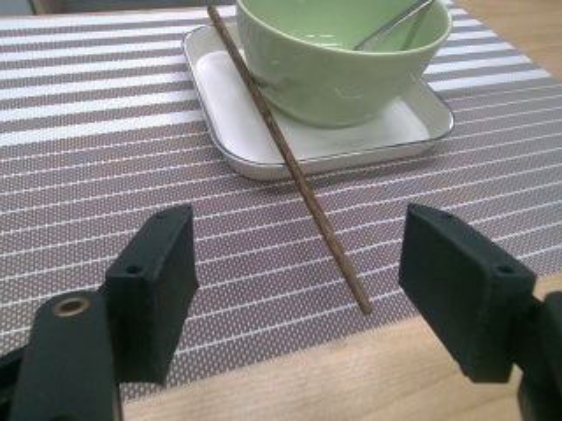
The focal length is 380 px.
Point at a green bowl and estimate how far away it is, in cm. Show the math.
Pixel: (329, 83)
Edges: (248, 64), (427, 64)
Size in pixels = 427 - 248 = 179 px
True size ~ 9.7 cm
Distance = focal length * true size / size in pixels = 380 * 9.7 / 179 = 20.6 cm
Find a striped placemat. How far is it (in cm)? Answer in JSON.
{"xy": [65, 146], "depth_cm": 21.7}
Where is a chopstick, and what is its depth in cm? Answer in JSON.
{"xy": [302, 186], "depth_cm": 18.0}
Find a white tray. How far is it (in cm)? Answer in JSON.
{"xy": [415, 120], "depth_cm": 25.5}
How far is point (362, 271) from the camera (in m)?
0.182
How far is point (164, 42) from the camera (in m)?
0.294
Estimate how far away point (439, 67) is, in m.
0.305
